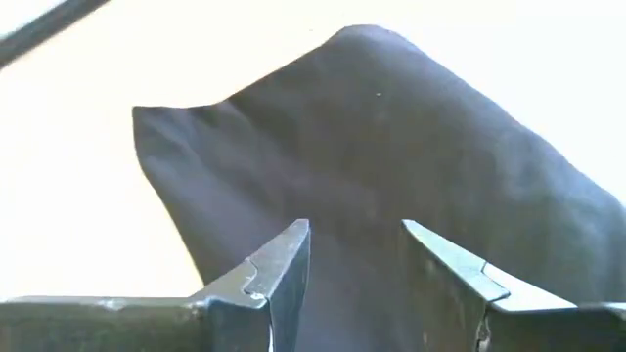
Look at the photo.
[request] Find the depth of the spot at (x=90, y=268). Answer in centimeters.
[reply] Roughly 21.8 cm
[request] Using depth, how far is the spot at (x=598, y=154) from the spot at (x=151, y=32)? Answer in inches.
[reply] Roughly 16.8 in
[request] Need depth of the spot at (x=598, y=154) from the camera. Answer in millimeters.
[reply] Roughly 231 mm
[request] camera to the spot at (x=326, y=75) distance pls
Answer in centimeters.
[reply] Roughly 25.8 cm
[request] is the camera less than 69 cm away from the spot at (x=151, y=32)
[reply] Yes
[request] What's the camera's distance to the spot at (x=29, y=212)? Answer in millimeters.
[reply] Roughly 242 mm
